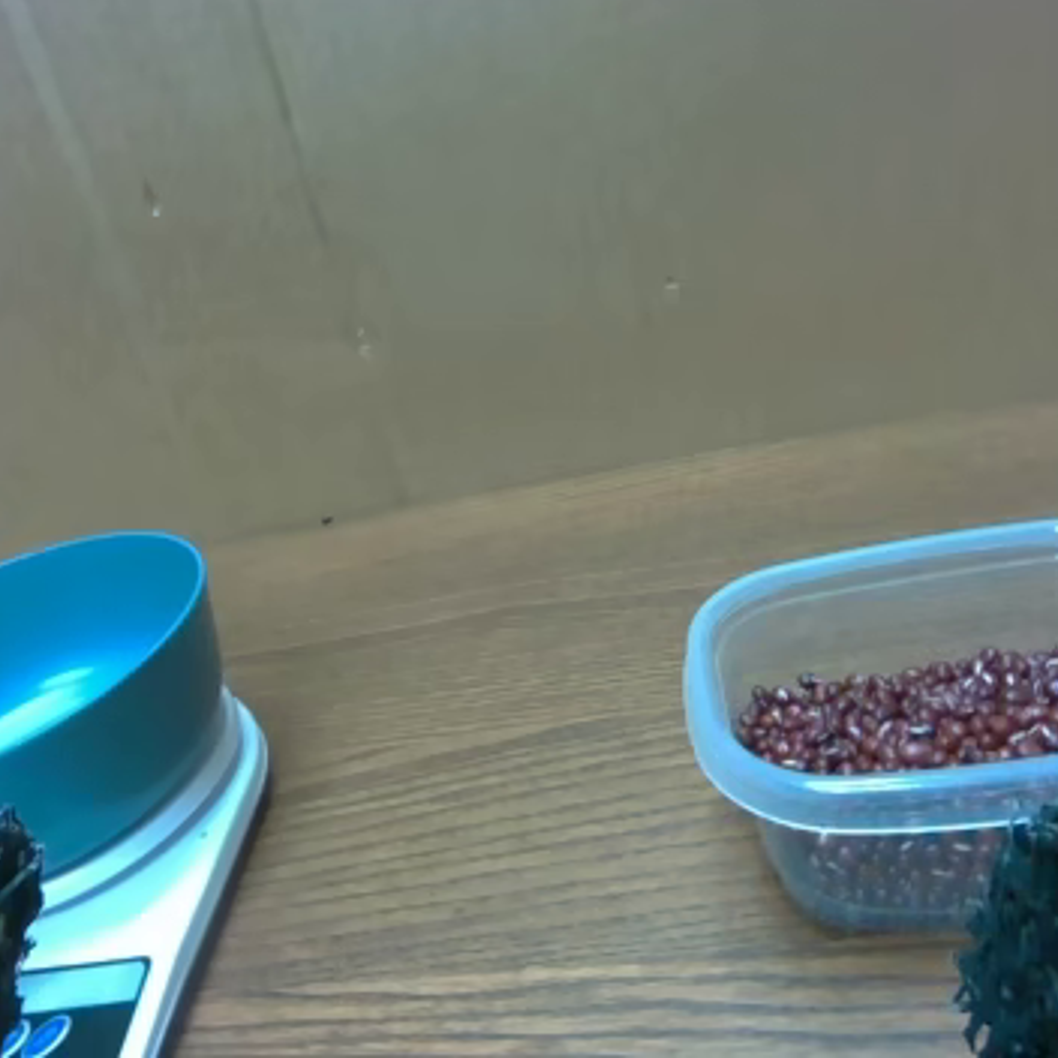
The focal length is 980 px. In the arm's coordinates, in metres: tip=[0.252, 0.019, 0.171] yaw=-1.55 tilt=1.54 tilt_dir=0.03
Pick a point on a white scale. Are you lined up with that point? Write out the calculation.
White scale: at (121, 933)
Going straight down, the gripper lands: below the picture
Gap right in the picture ≈ -0.176 m
Gap up in the picture ≈ 0.161 m
Picture right, in the arm's axes = (cos(yaw), sin(yaw)) = (cos(-1.55), sin(-1.55)) = (0.021, -1.000)
Picture up, in the arm's axes = (-sin(yaw), cos(yaw)) = (1.000, 0.021)
Move = gap right × picture right + gap up × picture up = -0.176 × (0.021, -1.000) + 0.161 × (1.000, 0.021) = (0.157, 0.179) m
Target = tip + move = (0.252, 0.019) + (0.157, 0.179) = (0.409, 0.198) m
Length of the move = √(0.157² + 0.179²) = 0.238 m
Lined up (within 0.02 m)? 0.238 ≥ 0.02, so no
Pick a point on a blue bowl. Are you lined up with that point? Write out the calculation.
Blue bowl: at (22, 695)
Going straight down, the gripper lands: below the picture
Gap right in the picture ≈ -0.259 m
Gap up in the picture ≈ 0.280 m
Picture right, in the arm's axes = (cos(yaw), sin(yaw)) = (cos(-1.55), sin(-1.55)) = (0.021, -1.000)
Picture up, in the arm's axes = (-sin(yaw), cos(yaw)) = (1.000, 0.021)
Move = gap right × picture right + gap up × picture up = -0.259 × (0.021, -1.000) + 0.280 × (1.000, 0.021) = (0.275, 0.265) m
Target = tip + move = (0.252, 0.019) + (0.275, 0.265) = (0.527, 0.284) m
Length of the move = √(0.275² + 0.265²) = 0.382 m
Lined up (within 0.02 m)? 0.382 ≥ 0.02, so no
